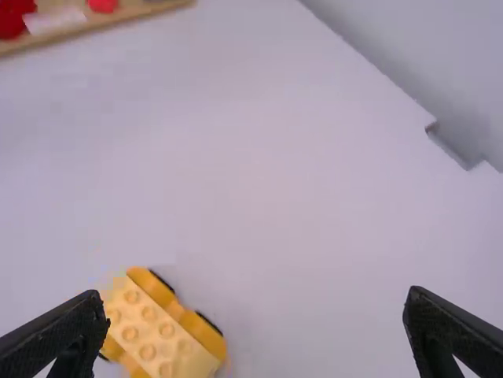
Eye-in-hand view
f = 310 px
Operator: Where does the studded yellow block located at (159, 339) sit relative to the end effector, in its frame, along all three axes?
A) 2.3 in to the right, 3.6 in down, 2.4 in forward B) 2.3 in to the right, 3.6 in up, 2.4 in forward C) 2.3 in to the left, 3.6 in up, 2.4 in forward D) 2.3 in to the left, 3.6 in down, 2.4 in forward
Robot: D) 2.3 in to the left, 3.6 in down, 2.4 in forward
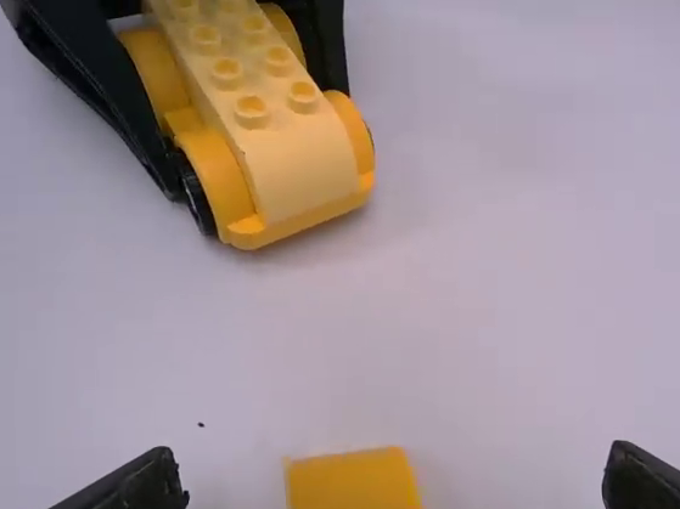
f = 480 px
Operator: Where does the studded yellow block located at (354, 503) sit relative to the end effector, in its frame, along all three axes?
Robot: 0.4 in to the left, 0.8 in down, 0.3 in forward.
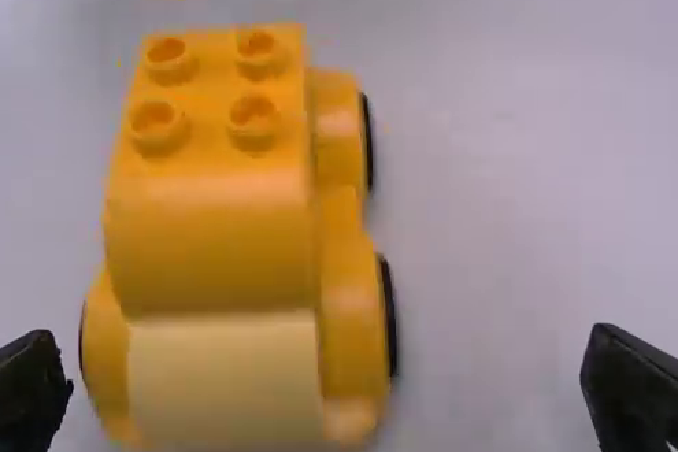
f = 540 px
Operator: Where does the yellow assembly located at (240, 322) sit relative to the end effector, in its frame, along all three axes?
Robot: 0.6 in to the left, 0.3 in up, 0.0 in forward.
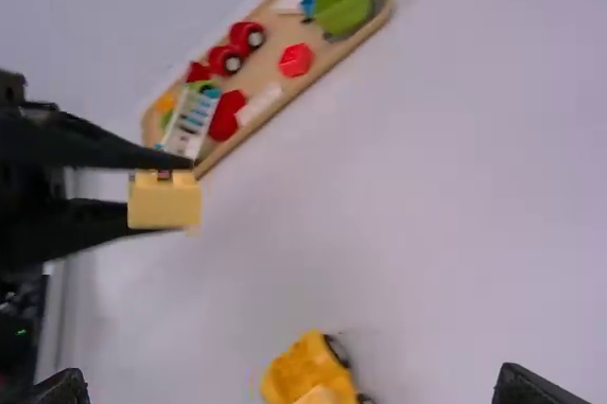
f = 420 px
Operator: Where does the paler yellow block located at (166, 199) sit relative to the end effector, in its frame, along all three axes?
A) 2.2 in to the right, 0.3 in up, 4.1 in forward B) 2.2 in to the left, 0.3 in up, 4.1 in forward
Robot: B) 2.2 in to the left, 0.3 in up, 4.1 in forward
